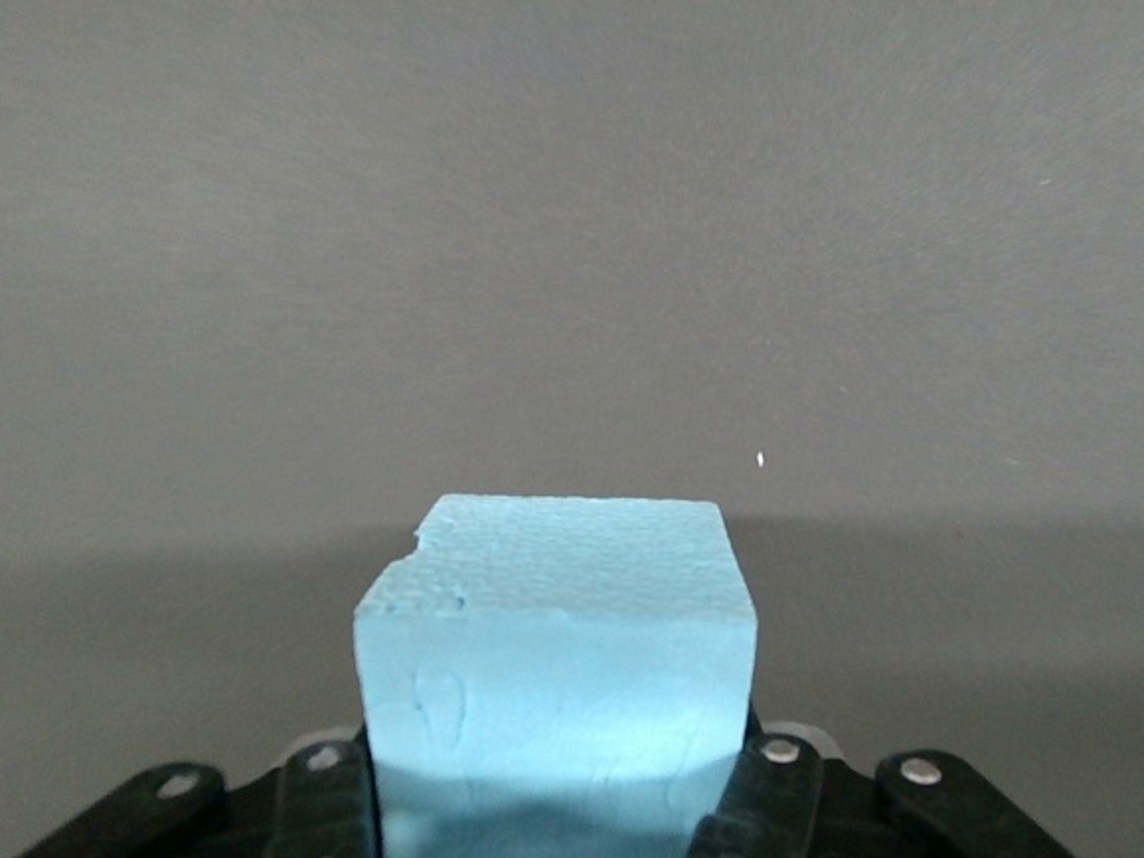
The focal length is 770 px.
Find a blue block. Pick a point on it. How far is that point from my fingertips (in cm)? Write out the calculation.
Where the fingertips would meet: at (574, 719), depth: about 16.4 cm
Blue block: at (558, 649), depth: about 10.8 cm
Ahead = object depth - fingertip depth = 10.8 - 16.4 = -5.6 cm
Right of the fingertips: about 0.1 cm
Down from the fingertips: about -3.1 cm
Straight-line distance = sqrt(ahead^2 + right^2 + down^2) = sqrt((-5.6)^2 + 0.1^2 + (-3.1)^2) = 6.4 cm
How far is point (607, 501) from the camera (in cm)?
15.6
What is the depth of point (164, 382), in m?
0.22
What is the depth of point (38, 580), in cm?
22.9
